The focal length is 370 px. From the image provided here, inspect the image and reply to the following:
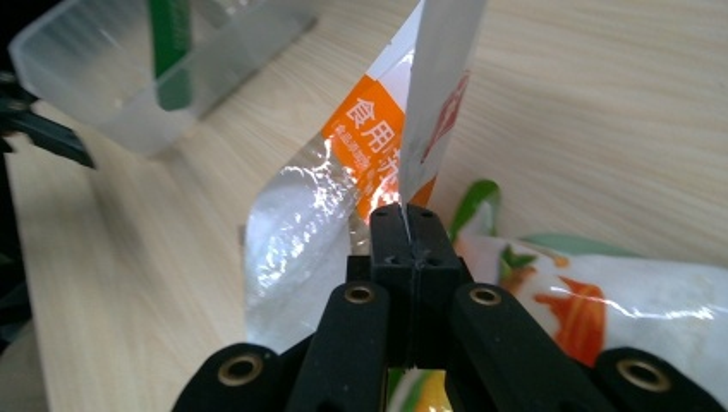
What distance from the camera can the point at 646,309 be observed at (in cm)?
10.5

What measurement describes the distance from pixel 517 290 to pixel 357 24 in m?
0.294

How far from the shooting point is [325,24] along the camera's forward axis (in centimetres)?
35.4

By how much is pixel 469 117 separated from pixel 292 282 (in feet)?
0.494

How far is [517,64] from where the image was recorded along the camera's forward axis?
246mm

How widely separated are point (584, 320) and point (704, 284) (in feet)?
0.111

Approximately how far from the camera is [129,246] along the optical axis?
0.919 ft

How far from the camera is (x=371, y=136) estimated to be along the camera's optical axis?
13.5 centimetres

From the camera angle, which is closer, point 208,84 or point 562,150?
point 562,150

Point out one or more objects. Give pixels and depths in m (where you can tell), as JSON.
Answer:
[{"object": "pale wooden table", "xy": [601, 103], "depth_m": 0.209}, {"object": "orange-and-white plastic pouch", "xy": [378, 136], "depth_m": 0.135}, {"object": "translucent plastic tub", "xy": [110, 103]}]

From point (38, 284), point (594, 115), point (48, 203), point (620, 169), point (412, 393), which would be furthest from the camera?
point (48, 203)

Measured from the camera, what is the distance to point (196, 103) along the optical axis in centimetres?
32.2

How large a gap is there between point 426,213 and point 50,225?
36.8cm

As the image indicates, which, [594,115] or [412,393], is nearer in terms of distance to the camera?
[412,393]

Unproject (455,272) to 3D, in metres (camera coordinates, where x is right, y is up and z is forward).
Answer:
(0.018, -0.013, 0.075)

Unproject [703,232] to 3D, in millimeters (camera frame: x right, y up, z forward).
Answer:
(147, -12, 160)

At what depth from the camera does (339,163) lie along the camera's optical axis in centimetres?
14.6

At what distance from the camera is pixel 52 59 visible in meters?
0.340
